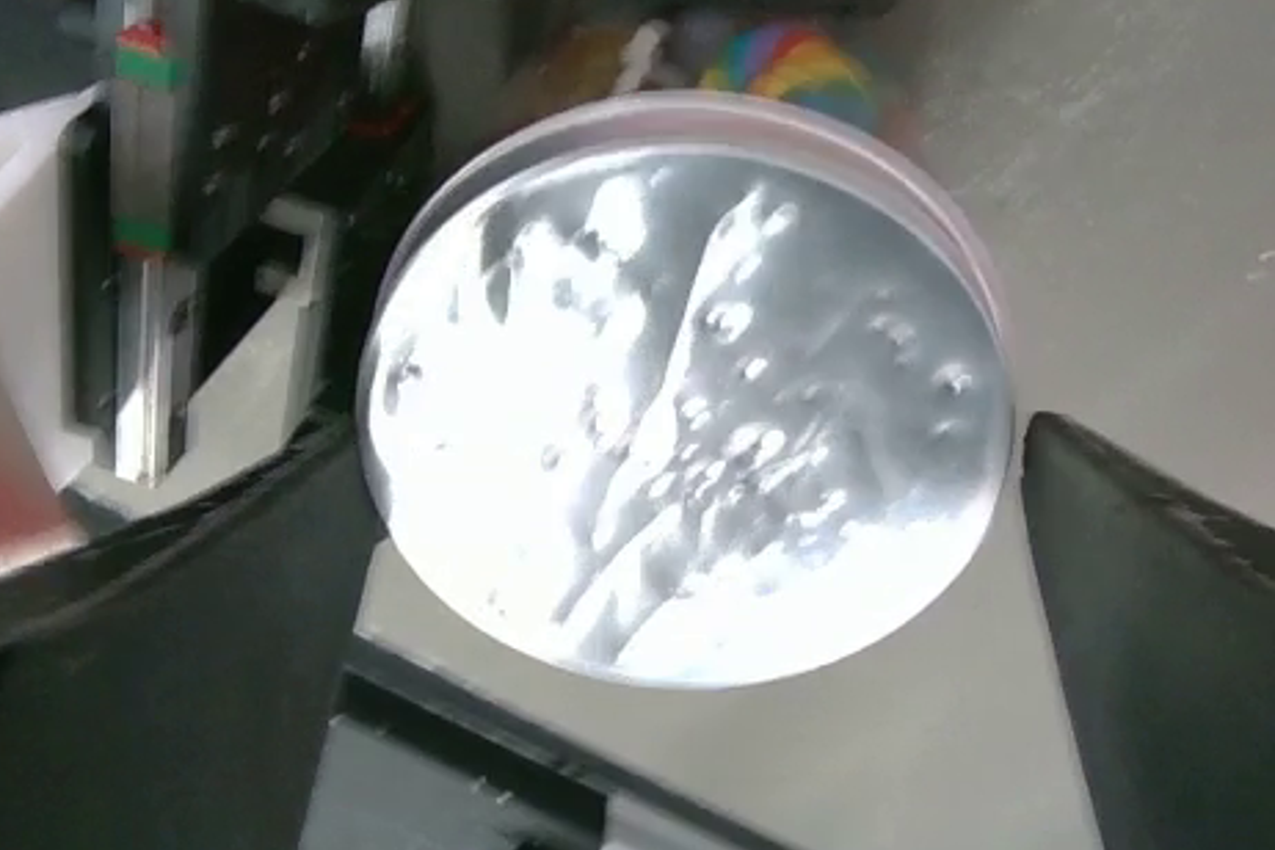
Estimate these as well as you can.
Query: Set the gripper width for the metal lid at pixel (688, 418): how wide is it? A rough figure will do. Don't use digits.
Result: eight centimetres
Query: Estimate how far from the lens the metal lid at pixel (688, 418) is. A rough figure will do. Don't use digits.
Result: thirteen centimetres
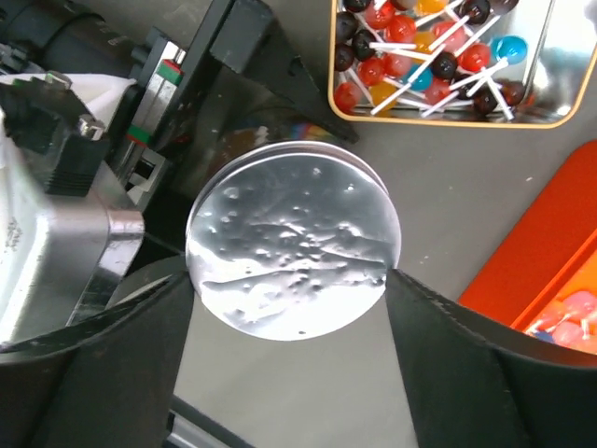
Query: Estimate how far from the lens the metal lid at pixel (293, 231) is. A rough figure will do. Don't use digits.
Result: fourteen centimetres
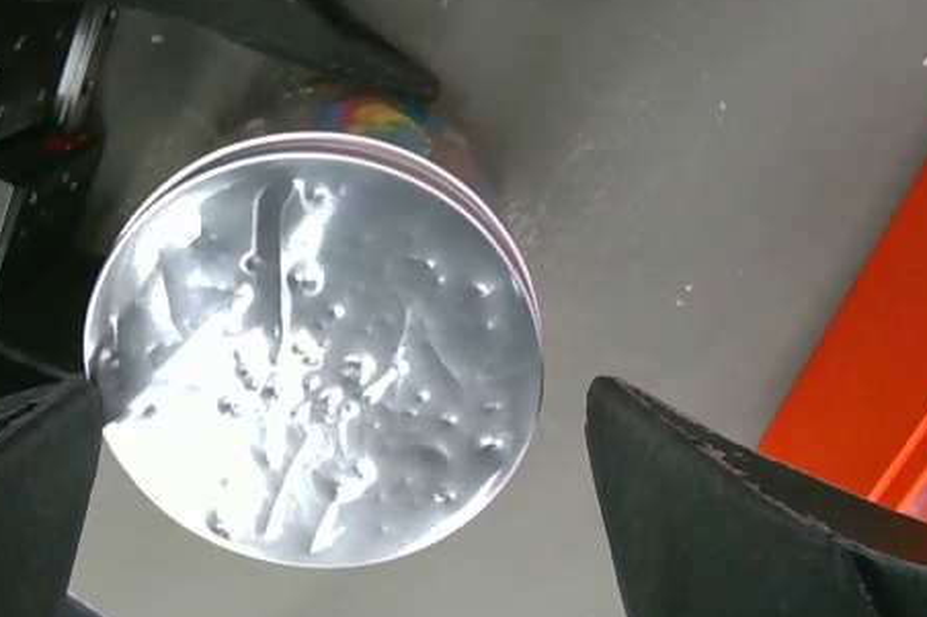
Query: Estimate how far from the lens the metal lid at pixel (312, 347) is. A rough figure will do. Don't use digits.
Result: fourteen centimetres
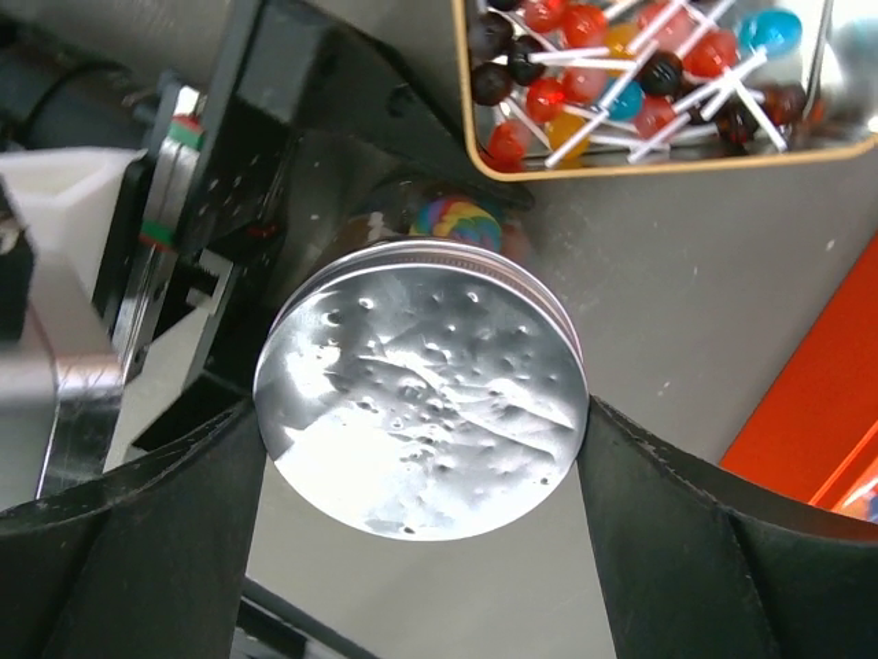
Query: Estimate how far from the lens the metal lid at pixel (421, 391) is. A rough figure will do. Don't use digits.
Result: thirteen centimetres
